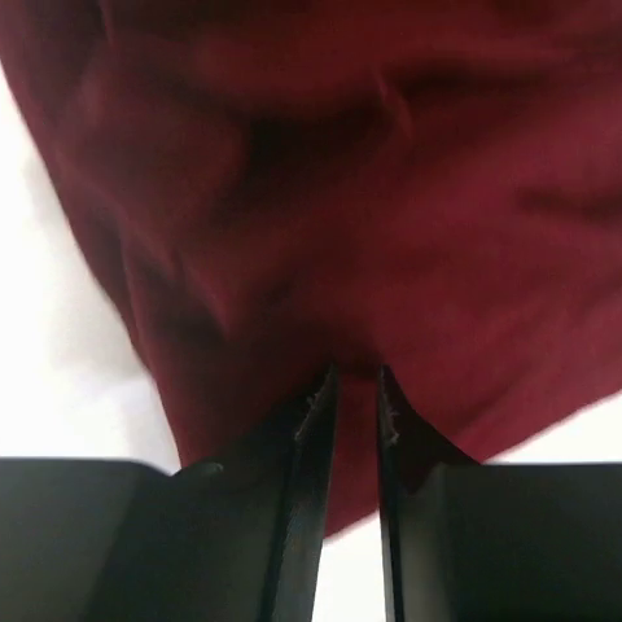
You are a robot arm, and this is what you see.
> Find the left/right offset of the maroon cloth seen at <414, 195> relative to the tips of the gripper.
Right: 0.6 in
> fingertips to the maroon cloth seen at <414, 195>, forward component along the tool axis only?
Around 0.8 in
